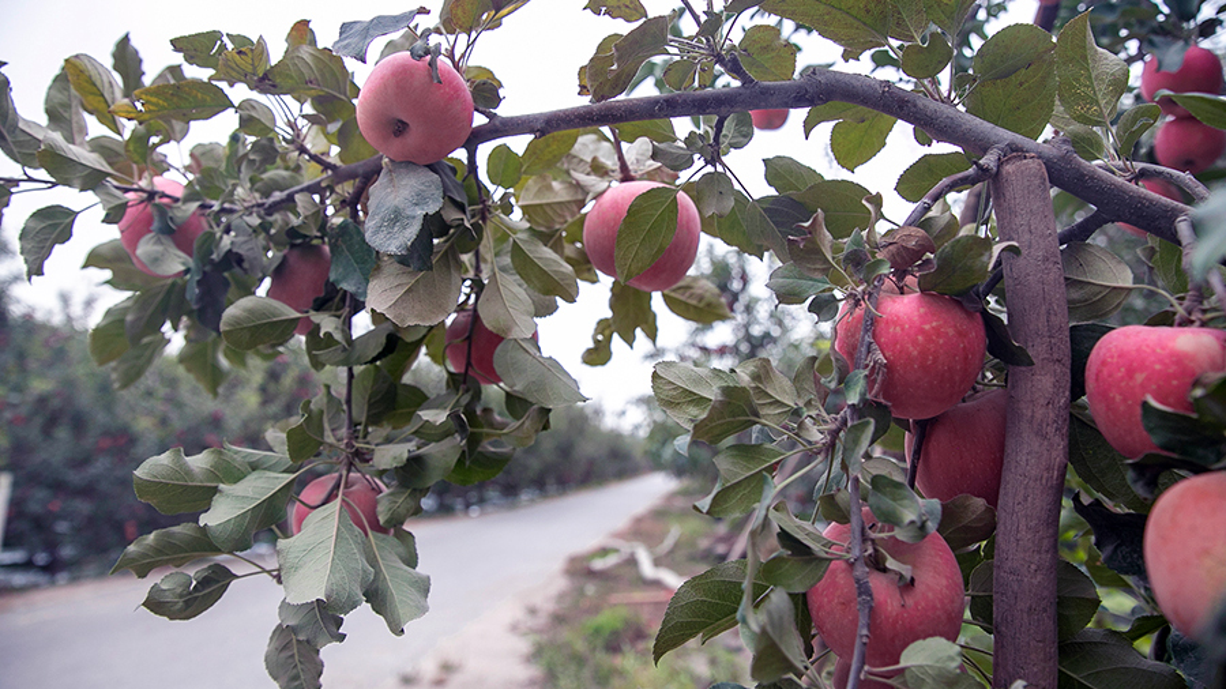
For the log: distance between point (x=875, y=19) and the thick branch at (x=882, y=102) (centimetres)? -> 5.1 centimetres
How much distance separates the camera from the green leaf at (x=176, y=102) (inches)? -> 22.5 inches
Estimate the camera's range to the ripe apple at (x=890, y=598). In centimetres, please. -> 34.8 centimetres
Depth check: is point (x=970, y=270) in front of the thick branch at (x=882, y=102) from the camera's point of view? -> yes
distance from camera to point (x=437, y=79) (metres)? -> 0.476 metres
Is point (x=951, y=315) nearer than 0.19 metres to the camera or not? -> no
